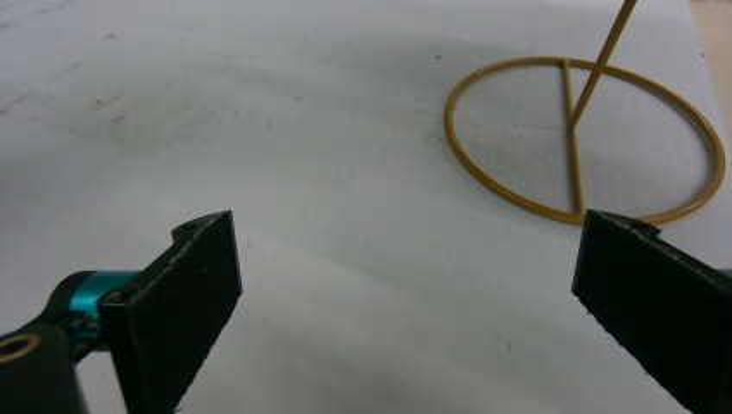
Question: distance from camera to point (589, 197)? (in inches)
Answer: About 7.8 inches.

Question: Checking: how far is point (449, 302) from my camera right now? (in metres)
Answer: About 0.164 metres.

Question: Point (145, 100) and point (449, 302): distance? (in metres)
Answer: About 0.258 metres.

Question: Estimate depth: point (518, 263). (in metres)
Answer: About 0.175 metres.

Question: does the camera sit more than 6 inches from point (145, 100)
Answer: Yes.

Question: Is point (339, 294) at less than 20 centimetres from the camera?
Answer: Yes.

